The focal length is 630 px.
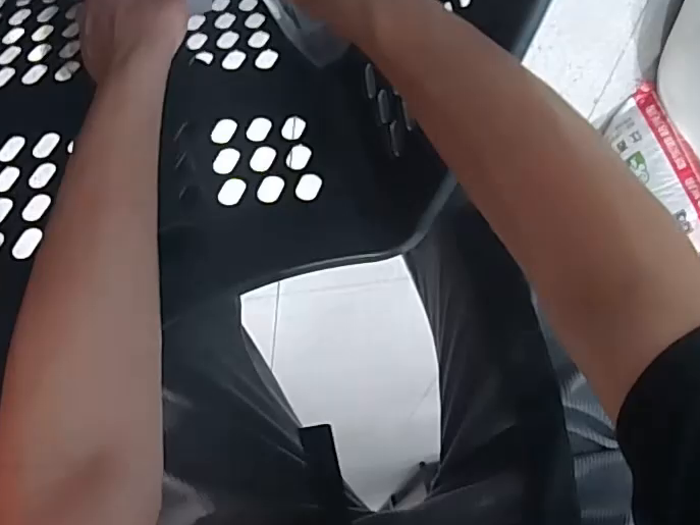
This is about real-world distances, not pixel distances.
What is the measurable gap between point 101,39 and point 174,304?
19.8 cm

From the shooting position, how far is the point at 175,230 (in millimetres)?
453

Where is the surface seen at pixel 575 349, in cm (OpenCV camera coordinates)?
(9.6, 3.4, 25.1)

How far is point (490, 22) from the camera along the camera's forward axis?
34.1 centimetres

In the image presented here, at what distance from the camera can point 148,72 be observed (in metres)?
0.35

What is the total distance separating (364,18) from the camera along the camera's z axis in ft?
1.10

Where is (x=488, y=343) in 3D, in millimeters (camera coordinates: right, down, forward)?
(102, 58, 453)

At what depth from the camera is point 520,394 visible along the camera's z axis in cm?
42.4

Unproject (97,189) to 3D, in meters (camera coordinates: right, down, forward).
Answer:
(-0.125, -0.039, 0.295)

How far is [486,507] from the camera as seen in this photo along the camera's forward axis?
0.42 m

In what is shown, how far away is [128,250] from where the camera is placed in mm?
293

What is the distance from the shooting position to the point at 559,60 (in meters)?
1.06

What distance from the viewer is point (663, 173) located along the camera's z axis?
1.13m
